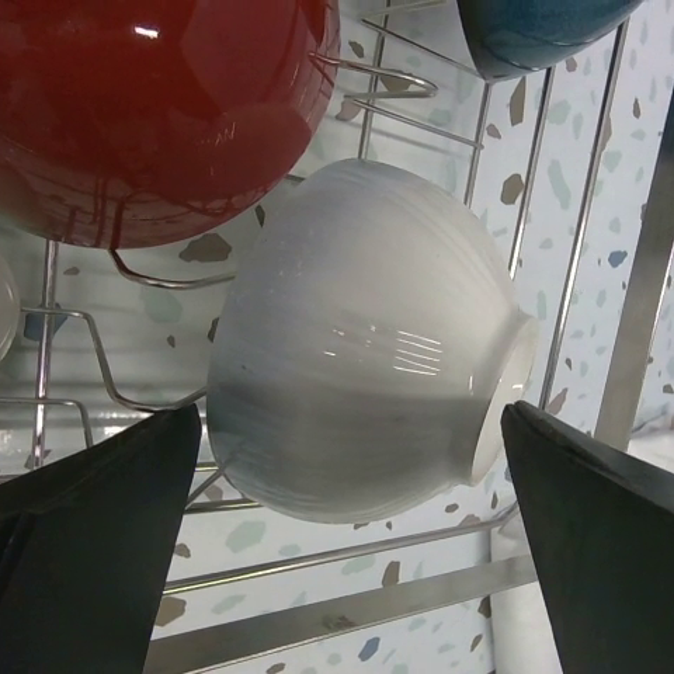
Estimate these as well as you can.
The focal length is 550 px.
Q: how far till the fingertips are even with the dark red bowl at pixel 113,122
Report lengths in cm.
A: Around 1.6 cm forward.
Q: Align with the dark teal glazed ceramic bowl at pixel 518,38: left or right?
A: Right, no doubt.
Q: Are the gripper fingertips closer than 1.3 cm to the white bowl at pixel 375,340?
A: no
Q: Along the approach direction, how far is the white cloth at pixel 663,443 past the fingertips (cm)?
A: 11.8 cm more.
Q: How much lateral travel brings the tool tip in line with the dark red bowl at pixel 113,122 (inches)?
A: Just about 1.7 in to the left.
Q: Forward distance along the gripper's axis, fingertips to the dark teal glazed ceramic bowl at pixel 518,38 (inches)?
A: I'd say 3.7 in.
